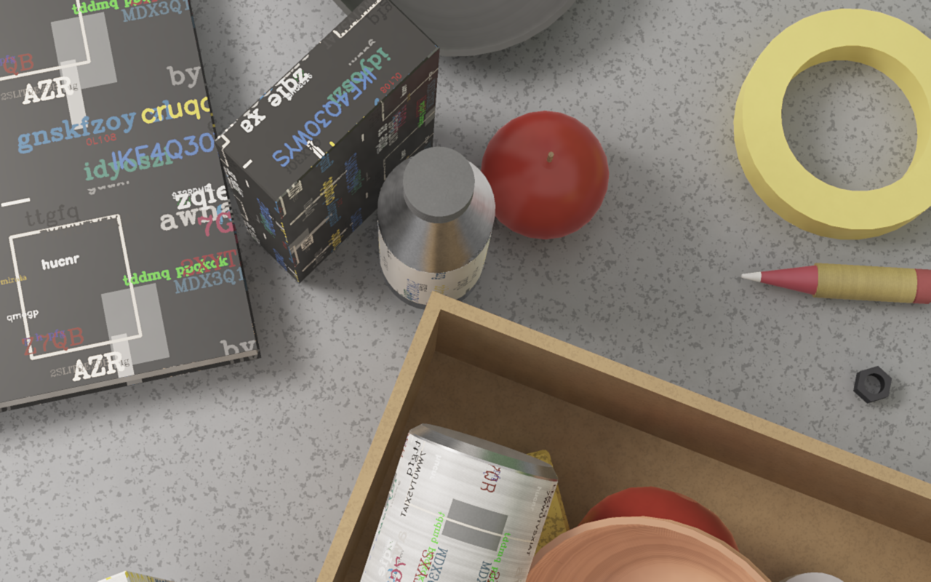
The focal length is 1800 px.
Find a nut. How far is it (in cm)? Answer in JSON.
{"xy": [882, 380], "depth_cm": 89.6}
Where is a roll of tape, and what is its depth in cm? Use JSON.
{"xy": [771, 147], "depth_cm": 89.8}
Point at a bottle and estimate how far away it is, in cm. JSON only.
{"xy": [434, 226], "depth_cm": 76.6}
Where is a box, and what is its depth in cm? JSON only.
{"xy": [332, 134], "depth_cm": 73.6}
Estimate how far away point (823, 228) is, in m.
0.901
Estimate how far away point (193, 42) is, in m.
0.892
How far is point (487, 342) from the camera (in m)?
0.814
